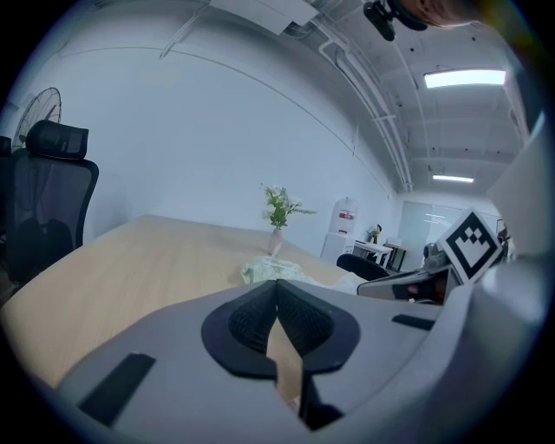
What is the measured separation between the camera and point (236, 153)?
92.9 centimetres

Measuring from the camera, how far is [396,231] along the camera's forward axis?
11.989ft

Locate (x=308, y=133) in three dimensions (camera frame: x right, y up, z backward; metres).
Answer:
(0.347, 0.953, -1.265)

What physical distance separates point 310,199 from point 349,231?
67.8cm

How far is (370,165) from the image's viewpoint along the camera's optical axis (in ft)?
7.15

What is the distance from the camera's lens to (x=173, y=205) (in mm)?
762

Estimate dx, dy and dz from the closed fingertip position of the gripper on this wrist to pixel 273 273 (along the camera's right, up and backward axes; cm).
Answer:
(-1.6, -8.3, -20.6)

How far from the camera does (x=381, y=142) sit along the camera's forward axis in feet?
7.90

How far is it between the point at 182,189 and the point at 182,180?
6.0cm

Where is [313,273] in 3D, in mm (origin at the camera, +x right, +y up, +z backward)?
(146, -214, -485)

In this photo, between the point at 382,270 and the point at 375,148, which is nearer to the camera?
the point at 382,270

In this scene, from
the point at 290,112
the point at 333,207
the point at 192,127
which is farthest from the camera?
the point at 333,207

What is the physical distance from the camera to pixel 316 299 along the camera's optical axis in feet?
0.24

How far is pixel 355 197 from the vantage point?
1.96m

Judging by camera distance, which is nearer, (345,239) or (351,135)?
(345,239)

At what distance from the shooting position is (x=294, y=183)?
126.1cm

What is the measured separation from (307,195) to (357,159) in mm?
1372

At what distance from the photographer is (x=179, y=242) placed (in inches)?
17.87

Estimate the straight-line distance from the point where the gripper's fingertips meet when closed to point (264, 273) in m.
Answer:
0.22

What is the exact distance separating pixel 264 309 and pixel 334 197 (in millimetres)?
1768

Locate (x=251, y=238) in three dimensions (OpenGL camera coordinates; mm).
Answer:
(-159, -119, -825)

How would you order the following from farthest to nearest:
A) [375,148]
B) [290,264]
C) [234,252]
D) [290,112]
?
[375,148] → [290,112] → [234,252] → [290,264]

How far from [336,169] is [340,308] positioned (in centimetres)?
185.9

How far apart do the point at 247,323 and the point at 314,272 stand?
1.572 feet

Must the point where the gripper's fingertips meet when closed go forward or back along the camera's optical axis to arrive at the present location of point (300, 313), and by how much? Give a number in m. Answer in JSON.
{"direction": "back", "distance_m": 0.034}

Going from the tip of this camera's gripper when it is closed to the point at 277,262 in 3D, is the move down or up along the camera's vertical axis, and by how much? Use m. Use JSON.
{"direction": "down", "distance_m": 0.062}

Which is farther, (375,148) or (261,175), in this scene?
(375,148)
